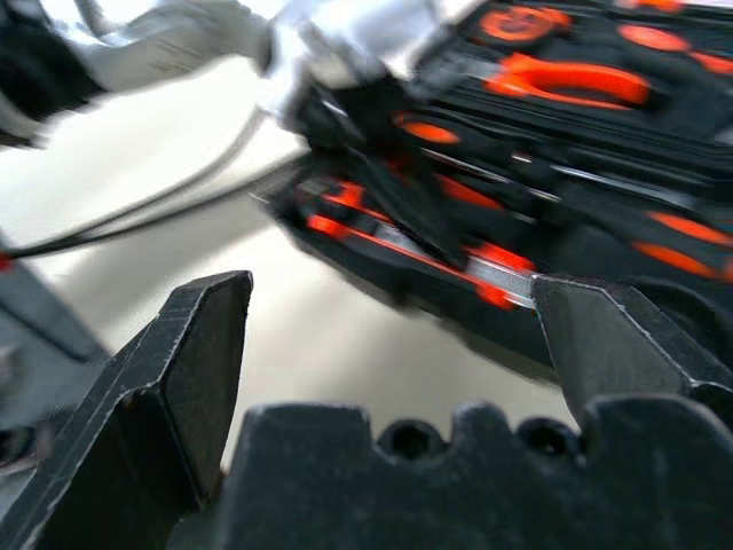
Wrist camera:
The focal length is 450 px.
Question: Looking at this photo, would you say the point at (175, 473) is nearer to the camera than the point at (464, 237)?
a. Yes b. No
Answer: a.

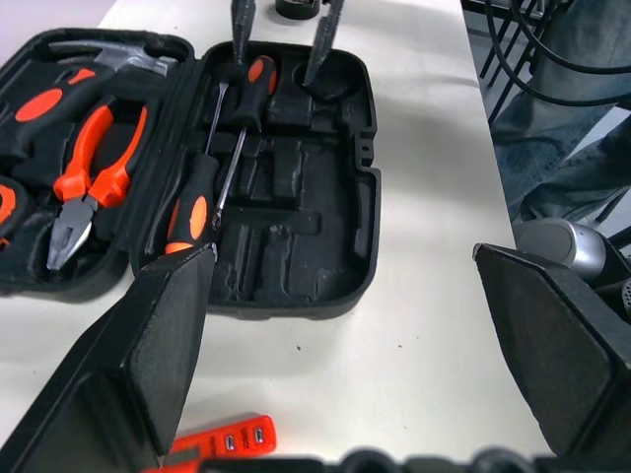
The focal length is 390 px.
Question: Looking at this photo, would you say the point at (606, 266) is nearer to the camera than the point at (346, 105)?
a. No b. Yes
Answer: a.

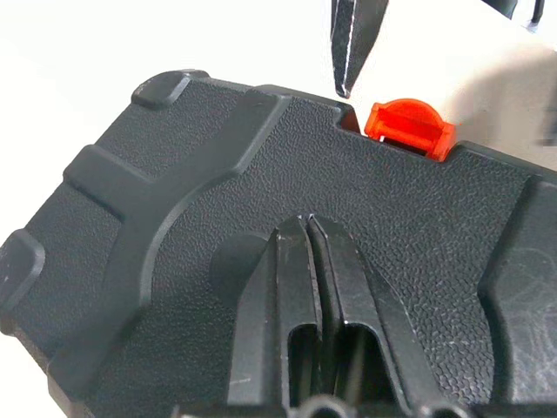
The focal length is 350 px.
Question: Looking at this photo, would you say the point at (432, 278) is nearer to the camera than the point at (440, 52)?
a. No b. Yes
Answer: b.

